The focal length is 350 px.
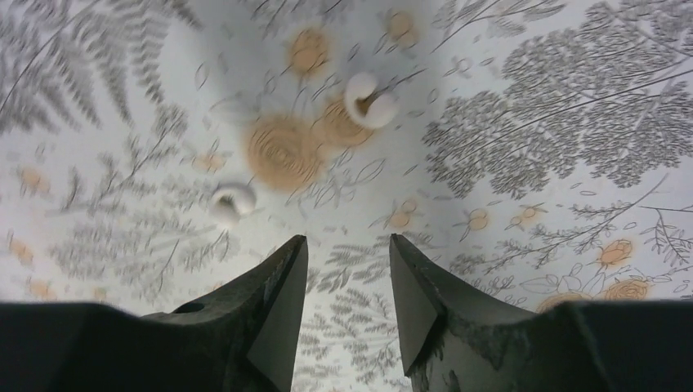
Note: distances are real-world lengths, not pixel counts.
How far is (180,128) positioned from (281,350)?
0.458 ft

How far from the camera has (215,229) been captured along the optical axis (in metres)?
0.22

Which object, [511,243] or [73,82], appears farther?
[511,243]

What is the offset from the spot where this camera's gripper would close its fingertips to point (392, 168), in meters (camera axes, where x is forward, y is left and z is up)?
(0.049, -0.025, 0.036)

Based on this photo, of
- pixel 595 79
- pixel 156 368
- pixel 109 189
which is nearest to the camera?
pixel 156 368

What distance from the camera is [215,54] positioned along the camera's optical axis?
6.74 inches

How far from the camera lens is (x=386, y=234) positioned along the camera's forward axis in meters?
0.22

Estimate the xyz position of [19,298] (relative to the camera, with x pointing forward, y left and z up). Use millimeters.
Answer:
(256, 242, -72)

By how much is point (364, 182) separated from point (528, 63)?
10.2cm

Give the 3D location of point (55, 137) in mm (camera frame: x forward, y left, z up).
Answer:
(195, 164, 35)

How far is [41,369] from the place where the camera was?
3.1cm

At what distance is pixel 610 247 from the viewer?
0.721 feet

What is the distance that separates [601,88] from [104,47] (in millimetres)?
246

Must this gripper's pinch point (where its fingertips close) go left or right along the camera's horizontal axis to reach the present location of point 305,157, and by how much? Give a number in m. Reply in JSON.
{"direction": "left", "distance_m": 0.024}

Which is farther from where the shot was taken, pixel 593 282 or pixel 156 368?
pixel 593 282

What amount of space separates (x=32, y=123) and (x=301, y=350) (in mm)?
225

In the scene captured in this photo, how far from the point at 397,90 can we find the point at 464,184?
0.07m

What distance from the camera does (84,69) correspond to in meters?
0.18

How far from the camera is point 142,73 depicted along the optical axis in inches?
6.95

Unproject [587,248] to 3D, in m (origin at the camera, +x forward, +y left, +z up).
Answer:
(0.220, -0.149, -0.031)

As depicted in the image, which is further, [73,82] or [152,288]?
[152,288]

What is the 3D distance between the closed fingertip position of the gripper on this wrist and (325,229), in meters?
0.07

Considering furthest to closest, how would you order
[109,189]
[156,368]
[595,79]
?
[109,189] → [595,79] → [156,368]

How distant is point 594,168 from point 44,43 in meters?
0.29

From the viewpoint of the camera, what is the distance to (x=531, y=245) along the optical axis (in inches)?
8.68

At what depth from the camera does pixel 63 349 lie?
32 mm

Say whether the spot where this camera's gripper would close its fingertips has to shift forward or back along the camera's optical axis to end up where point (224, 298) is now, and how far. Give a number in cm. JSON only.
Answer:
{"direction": "back", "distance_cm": 6.7}
